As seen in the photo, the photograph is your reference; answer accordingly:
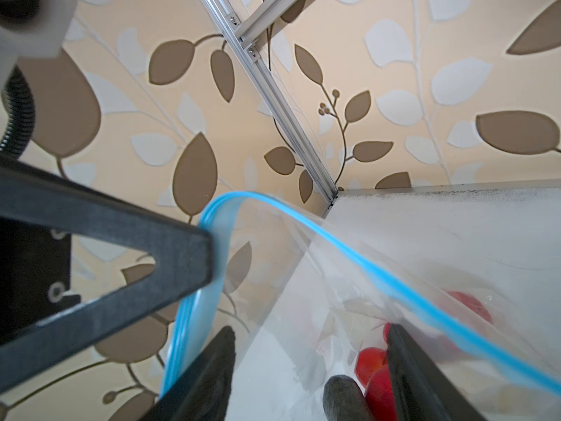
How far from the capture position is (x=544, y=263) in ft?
0.86

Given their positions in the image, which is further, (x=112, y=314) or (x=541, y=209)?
(x=541, y=209)

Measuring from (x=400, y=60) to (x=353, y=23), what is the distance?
0.314 ft

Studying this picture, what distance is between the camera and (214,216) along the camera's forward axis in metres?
0.08

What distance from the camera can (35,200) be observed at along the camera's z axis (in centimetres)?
6.9

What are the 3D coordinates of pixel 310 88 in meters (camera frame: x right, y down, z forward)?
(0.068, -0.251, 0.509)

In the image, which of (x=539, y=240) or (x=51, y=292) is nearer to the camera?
(x=51, y=292)

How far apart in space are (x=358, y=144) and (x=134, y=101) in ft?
1.44

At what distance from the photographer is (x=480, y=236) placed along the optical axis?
13.16 inches

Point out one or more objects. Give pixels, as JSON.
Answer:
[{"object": "blue zipper", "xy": [348, 254]}]

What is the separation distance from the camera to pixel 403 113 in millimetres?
417

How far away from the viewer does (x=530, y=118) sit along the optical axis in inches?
11.89

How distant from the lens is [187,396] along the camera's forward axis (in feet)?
0.22

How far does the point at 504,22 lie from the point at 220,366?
44.3cm

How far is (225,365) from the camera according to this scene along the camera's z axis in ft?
0.29

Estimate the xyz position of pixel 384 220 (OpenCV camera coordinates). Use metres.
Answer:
(0.224, 0.019, 0.482)

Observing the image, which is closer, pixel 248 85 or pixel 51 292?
pixel 51 292

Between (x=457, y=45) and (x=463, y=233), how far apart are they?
267mm
